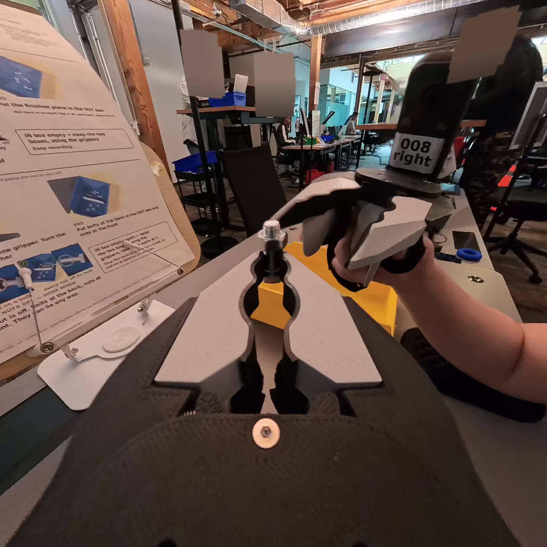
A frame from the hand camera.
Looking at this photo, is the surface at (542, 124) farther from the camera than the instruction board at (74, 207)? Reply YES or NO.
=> YES
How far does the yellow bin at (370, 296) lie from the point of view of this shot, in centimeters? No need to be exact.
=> 54
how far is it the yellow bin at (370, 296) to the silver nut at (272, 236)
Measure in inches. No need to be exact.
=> 19
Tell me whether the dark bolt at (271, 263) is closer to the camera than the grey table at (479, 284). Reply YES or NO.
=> YES
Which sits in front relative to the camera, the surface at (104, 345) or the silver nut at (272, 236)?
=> silver nut at (272, 236)
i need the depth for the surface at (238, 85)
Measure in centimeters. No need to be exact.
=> 200
